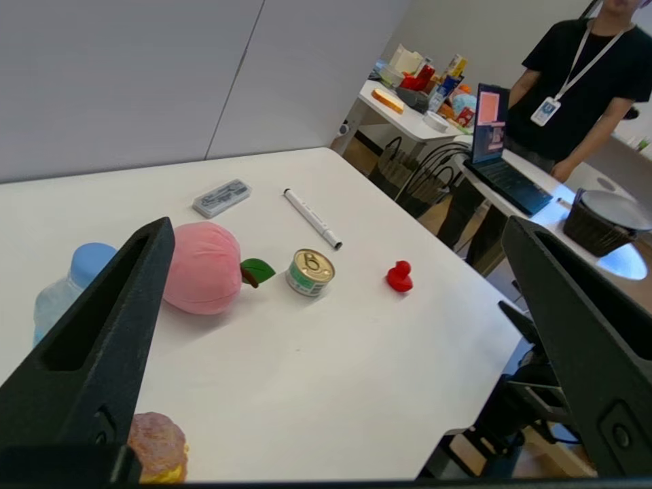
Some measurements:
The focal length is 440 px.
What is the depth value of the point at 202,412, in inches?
It's about 17.0 inches away.
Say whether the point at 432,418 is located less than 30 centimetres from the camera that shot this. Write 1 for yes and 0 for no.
0
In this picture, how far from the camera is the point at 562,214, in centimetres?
Estimated at 139.9 centimetres.
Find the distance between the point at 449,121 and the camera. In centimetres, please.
Estimated at 187.7 centimetres.
